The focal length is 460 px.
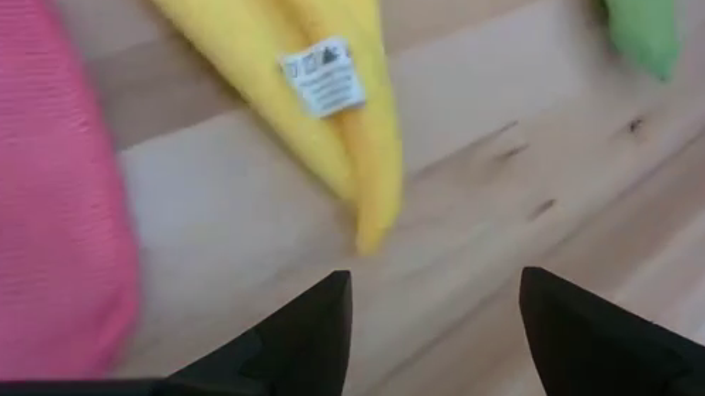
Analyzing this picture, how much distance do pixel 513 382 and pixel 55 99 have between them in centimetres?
17.1

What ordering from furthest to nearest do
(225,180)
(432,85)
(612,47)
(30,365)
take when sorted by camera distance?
(612,47) → (432,85) → (225,180) → (30,365)

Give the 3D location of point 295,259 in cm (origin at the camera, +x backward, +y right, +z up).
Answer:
(-14.6, -1.8, -1.9)

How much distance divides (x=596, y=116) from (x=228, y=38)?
6.51 inches

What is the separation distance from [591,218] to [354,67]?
12.7cm

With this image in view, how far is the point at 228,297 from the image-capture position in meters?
0.14

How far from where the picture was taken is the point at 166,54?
14.3cm

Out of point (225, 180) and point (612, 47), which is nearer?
point (225, 180)

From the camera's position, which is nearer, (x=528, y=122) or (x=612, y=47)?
(x=528, y=122)

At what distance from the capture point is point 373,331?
0.492ft

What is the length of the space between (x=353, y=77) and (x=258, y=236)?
57 millimetres

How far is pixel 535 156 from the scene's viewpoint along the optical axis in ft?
0.62

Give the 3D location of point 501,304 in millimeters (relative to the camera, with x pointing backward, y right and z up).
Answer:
(-169, 57, -41)

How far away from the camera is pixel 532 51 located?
0.650ft

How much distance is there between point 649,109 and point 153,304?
237mm

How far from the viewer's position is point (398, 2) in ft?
0.58

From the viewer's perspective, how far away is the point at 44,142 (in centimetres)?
12.3

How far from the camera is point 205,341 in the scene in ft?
0.43

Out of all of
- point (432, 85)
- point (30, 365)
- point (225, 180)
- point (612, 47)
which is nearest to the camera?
point (30, 365)

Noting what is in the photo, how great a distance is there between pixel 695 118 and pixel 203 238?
25.7cm

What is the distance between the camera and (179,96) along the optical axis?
142 mm

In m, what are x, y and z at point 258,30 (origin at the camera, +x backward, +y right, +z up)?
(-0.140, -0.028, 0.050)

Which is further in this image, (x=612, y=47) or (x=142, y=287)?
(x=612, y=47)
